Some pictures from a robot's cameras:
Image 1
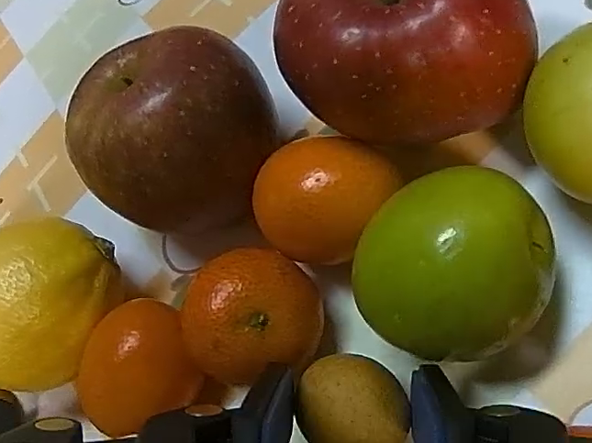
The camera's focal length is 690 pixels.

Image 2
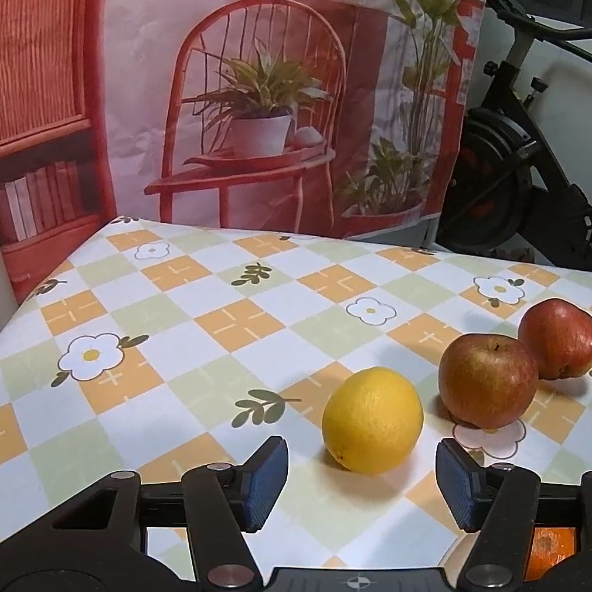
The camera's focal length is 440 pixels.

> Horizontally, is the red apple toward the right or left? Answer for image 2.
right
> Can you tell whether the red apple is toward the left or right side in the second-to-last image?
right
